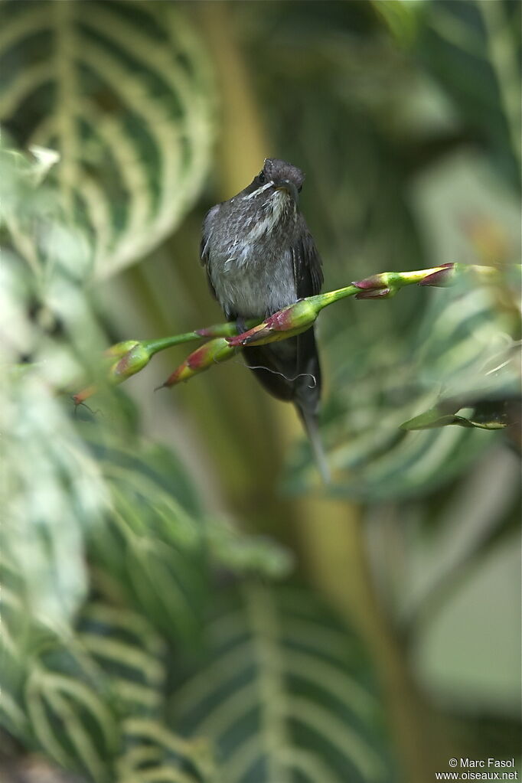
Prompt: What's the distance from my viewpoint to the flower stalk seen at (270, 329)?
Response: Around 42.2 centimetres.

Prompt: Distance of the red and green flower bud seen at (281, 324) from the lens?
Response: Around 41.8 centimetres.

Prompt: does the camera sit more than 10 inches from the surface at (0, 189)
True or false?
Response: True.

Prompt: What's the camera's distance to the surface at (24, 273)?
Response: Around 48.8 centimetres.

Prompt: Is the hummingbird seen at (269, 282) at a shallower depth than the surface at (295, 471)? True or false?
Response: True.

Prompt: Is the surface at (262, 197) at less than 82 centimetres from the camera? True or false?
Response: True.

